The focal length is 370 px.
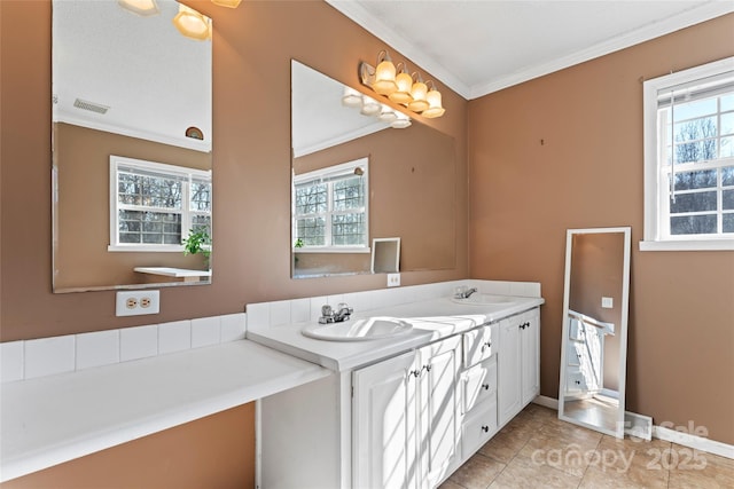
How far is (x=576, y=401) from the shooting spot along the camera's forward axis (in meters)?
2.52

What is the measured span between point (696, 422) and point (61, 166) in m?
3.38

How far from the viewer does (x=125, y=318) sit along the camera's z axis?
1.29m

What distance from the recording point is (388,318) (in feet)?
6.12

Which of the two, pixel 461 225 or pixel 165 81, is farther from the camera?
pixel 461 225

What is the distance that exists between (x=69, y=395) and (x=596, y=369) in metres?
2.81

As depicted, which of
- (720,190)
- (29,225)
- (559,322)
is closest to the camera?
(29,225)

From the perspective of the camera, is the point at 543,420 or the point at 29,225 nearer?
the point at 29,225

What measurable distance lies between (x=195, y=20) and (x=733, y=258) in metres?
3.00

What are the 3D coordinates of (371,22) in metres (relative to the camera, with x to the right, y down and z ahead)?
(0.02, -1.37, 2.25)

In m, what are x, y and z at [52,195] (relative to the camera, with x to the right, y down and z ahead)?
(-0.99, -0.16, 1.16)

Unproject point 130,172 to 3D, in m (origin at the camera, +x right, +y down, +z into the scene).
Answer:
(-0.86, -0.26, 1.34)

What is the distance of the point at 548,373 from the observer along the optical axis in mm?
2762

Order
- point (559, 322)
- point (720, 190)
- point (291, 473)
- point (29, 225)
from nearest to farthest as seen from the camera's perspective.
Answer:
point (29, 225)
point (291, 473)
point (720, 190)
point (559, 322)

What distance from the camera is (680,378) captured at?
225 cm

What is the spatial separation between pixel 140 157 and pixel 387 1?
1620mm

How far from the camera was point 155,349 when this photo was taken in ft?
4.40

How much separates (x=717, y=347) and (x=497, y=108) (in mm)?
2195

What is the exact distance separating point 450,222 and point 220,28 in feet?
6.79

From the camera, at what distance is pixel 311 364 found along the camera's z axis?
1261 millimetres

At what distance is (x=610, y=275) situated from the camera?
2.48m

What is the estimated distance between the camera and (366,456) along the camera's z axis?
1.30m

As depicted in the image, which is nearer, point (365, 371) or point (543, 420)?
point (365, 371)
